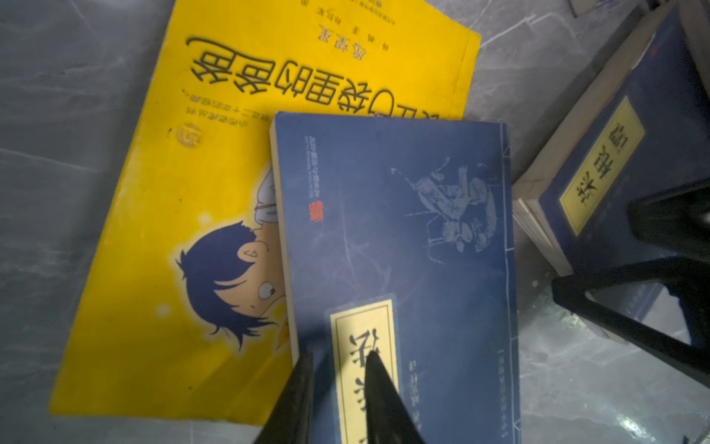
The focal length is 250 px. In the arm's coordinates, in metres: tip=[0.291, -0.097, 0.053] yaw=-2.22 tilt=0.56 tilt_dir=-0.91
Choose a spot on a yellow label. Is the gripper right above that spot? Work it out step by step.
Yellow label: at (362, 337)
Spot straight below the gripper: (336, 362)
Offset right in the picture ≈ 0.012 m
Offset up in the picture ≈ 0.007 m
Picture right, in the arm's axes = (cos(yaw), sin(yaw)) = (cos(-2.22), sin(-2.22)) = (-0.605, -0.797)
Picture up, in the arm's axes = (-sin(yaw), cos(yaw)) = (0.797, -0.605)
Move = offset right × picture right + offset up × picture up = 0.012 × (-0.605, -0.797) + 0.007 × (0.797, -0.605) = (-0.002, -0.014) m
New position = tip + move = (0.291, -0.097) + (-0.002, -0.014) = (0.289, -0.111) m
Length of the move = √((-0.002)² + (-0.014)²) = 0.014 m
Lined up (within 0.02 m)? 0.014 < 0.02, so yes
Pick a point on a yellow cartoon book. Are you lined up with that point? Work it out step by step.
Yellow cartoon book: at (173, 230)
Spot straight below the gripper: (336, 362)
Offset right in the picture ≈ -0.065 m
Offset up in the picture ≈ 0.050 m
Picture right, in the arm's axes = (cos(yaw), sin(yaw)) = (cos(-2.22), sin(-2.22)) = (-0.605, -0.797)
Picture up, in the arm's axes = (-sin(yaw), cos(yaw)) = (0.797, -0.605)
Move = offset right × picture right + offset up × picture up = -0.065 × (-0.605, -0.797) + 0.050 × (0.797, -0.605) = (0.079, 0.022) m
New position = tip + move = (0.291, -0.097) + (0.079, 0.022) = (0.370, -0.075) m
Length of the move = √(0.079² + 0.022²) = 0.082 m
Lined up (within 0.02 m)? 0.082 ≥ 0.02, so no
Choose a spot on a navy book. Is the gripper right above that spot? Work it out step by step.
Navy book: at (403, 230)
Spot straight below the gripper: (336, 362)
Offset right in the picture ≈ 0.032 m
Offset up in the picture ≈ 0.049 m
Picture right, in the arm's axes = (cos(yaw), sin(yaw)) = (cos(-2.22), sin(-2.22)) = (-0.605, -0.797)
Picture up, in the arm's axes = (-sin(yaw), cos(yaw)) = (0.797, -0.605)
Move = offset right × picture right + offset up × picture up = 0.032 × (-0.605, -0.797) + 0.049 × (0.797, -0.605) = (0.020, -0.055) m
New position = tip + move = (0.291, -0.097) + (0.020, -0.055) = (0.311, -0.152) m
Length of the move = √(0.020² + (-0.055)²) = 0.059 m
Lined up (within 0.02 m)? 0.059 ≥ 0.02, so no
